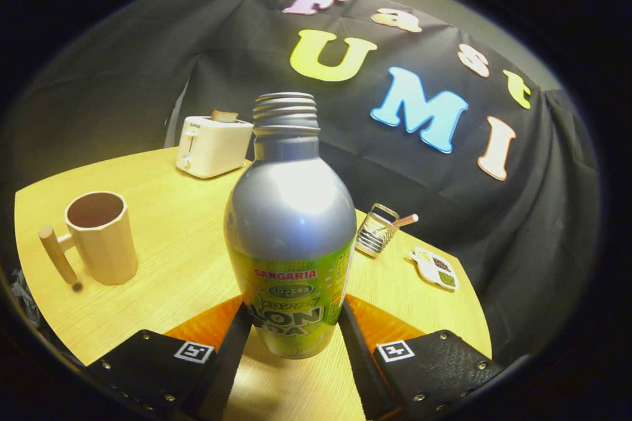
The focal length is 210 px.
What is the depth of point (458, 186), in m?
0.610
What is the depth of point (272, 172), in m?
0.081
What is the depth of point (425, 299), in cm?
33.9
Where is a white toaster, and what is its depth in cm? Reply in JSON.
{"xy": [214, 141], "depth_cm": 48.3}
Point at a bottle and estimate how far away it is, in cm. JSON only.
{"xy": [291, 210], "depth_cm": 7.6}
